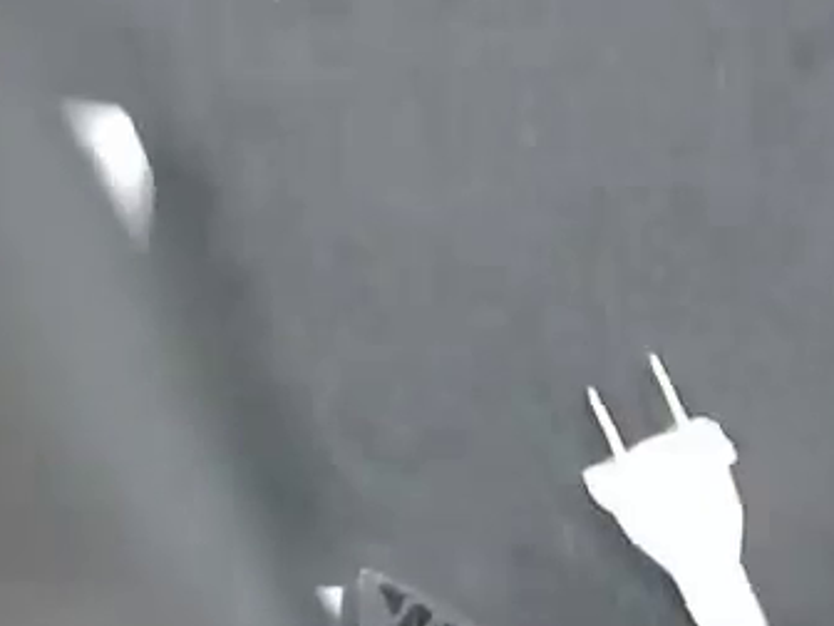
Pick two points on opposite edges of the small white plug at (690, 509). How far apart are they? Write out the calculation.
Real span ≈ 2.1 cm
Endpoints: (641, 548), (731, 478)
Span in the image = √((731 - 641)² + (548 - 478)²) = 114 px
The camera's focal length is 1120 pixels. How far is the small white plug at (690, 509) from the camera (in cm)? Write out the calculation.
Depth = focal length × real span / span in the image = 1120 × 2.1 / 114 = 20.6 cm
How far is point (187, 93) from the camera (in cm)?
20.1
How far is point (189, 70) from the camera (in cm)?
20.1
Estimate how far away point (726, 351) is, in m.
0.208
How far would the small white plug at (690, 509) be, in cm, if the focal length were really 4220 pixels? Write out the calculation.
Depth = focal length × real span / span in the image = 4220 × 2.1 / 114 = 77.7 cm
